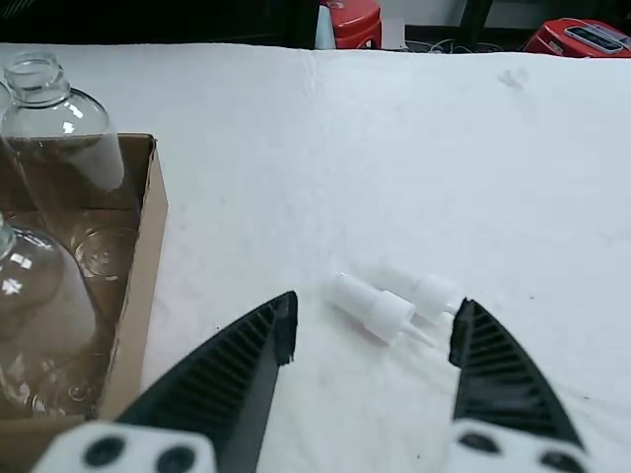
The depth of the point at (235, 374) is 9.9 centimetres.
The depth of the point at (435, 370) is 21.5 centimetres.
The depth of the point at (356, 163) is 31.1 centimetres.
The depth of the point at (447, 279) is 25.1 centimetres.
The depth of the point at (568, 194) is 30.5 centimetres.
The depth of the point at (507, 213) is 28.9 centimetres.
